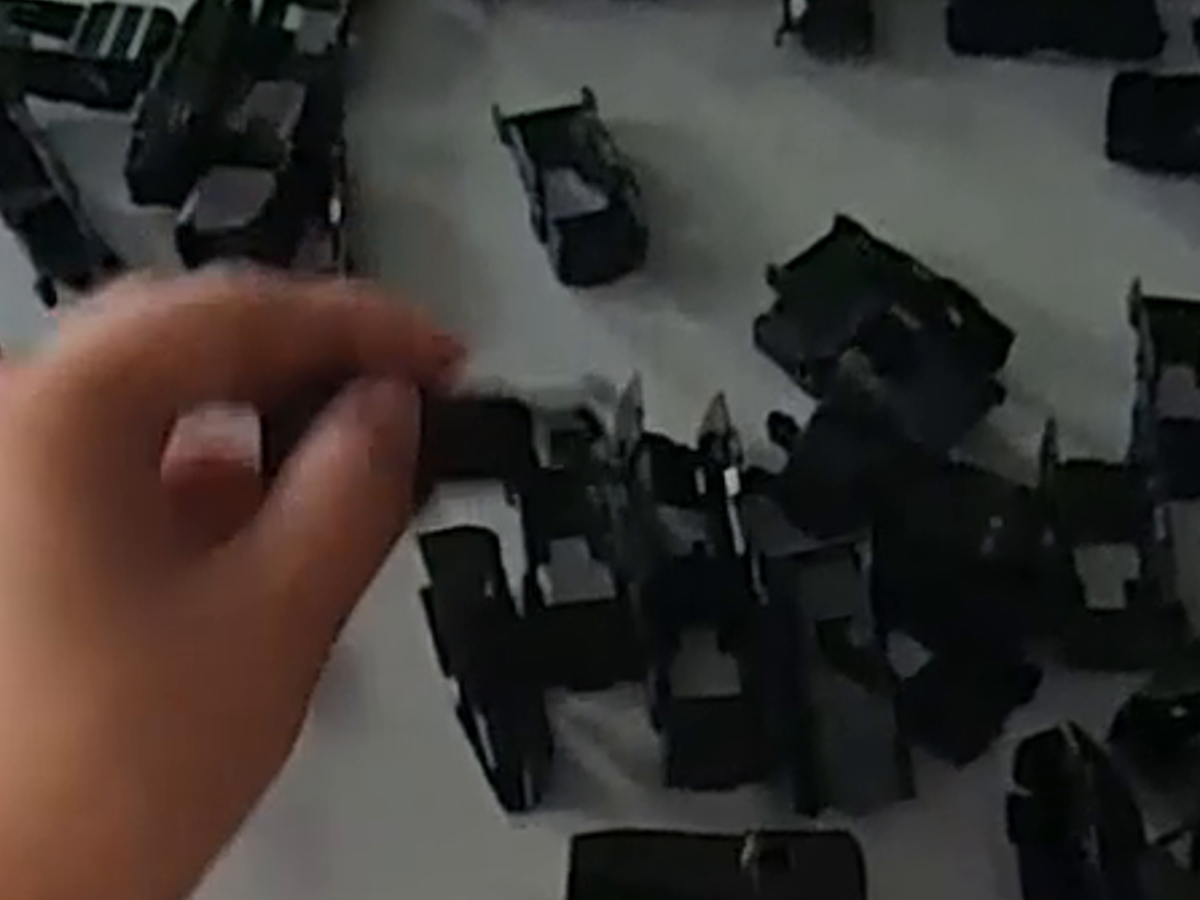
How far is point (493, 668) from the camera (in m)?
0.355
